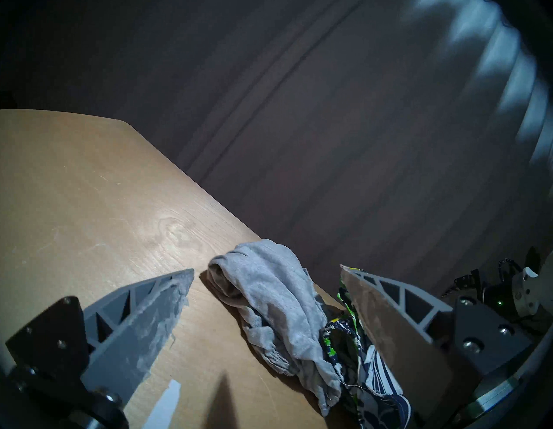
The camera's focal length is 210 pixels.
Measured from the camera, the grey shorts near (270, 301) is 219 mm away.
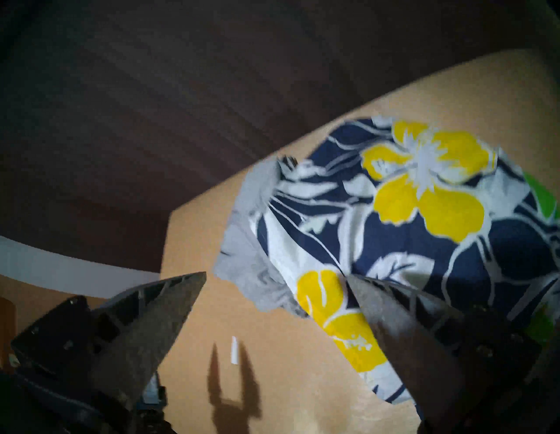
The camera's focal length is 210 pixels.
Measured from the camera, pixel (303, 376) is 255 mm away.
